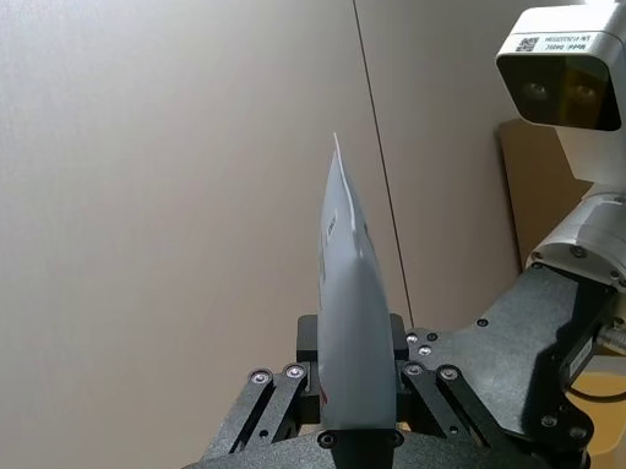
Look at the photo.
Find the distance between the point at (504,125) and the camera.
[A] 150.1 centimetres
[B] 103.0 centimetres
[B]
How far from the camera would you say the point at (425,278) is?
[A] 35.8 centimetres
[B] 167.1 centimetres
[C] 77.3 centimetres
[C]
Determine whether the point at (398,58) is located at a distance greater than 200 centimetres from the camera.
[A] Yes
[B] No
[B]
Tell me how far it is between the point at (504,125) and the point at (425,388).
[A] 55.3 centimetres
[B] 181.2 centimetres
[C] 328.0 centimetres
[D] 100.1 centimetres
[D]
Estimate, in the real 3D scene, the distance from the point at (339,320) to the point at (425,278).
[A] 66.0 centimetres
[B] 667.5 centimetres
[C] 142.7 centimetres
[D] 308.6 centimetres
[A]
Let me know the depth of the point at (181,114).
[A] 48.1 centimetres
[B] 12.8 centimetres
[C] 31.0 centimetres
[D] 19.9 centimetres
[A]
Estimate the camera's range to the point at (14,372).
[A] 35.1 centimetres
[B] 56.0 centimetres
[A]
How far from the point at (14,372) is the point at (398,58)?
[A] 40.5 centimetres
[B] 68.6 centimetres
[B]
